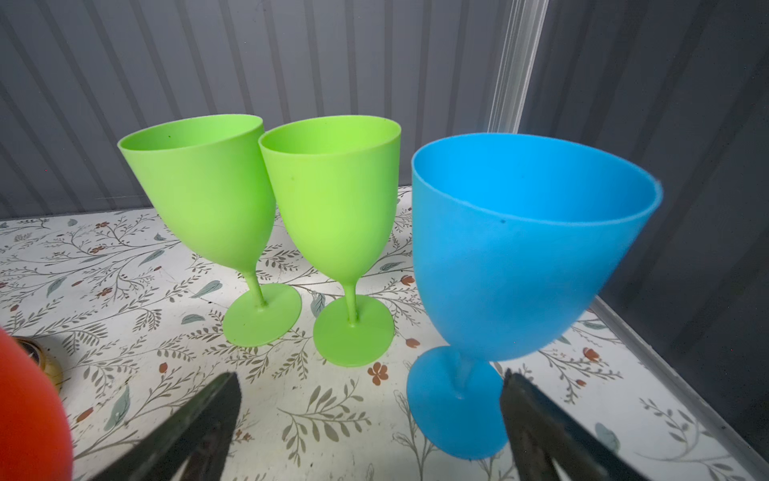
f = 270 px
How far forward until the jaws are level with the stem at pixel column 353, row 319, in cm?
12.3 cm.

To get my fingers lined up with the stem at pixel column 353, row 319, which way and how far do I move sideways, in cm?
1.9 cm left.

